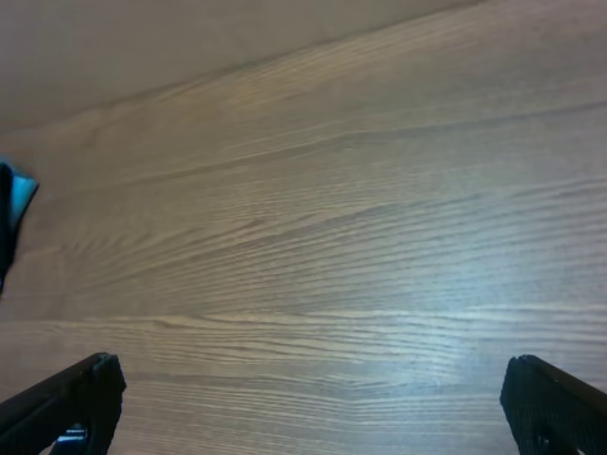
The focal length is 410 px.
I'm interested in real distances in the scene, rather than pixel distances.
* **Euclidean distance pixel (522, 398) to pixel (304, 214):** 43.4 cm
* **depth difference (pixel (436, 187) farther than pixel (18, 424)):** 39.3 cm
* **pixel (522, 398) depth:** 8.6 cm
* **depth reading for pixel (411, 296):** 43.4 cm
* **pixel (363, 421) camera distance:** 41.7 cm
